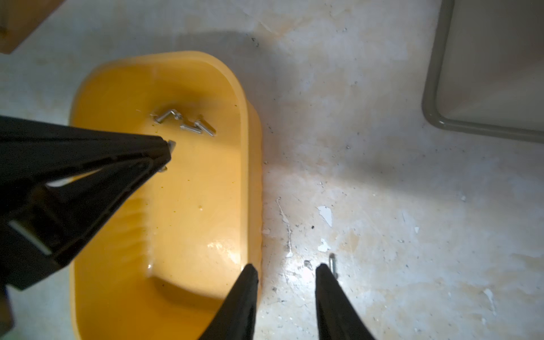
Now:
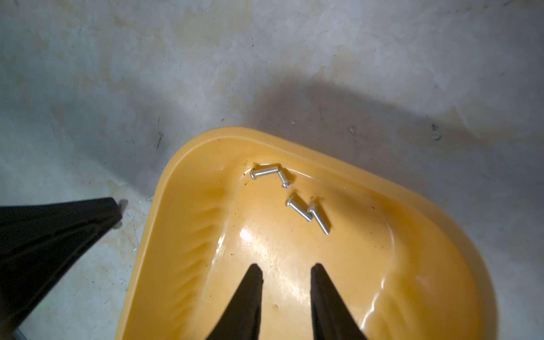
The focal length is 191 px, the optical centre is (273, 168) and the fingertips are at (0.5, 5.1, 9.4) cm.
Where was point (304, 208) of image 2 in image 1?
[192, 125]
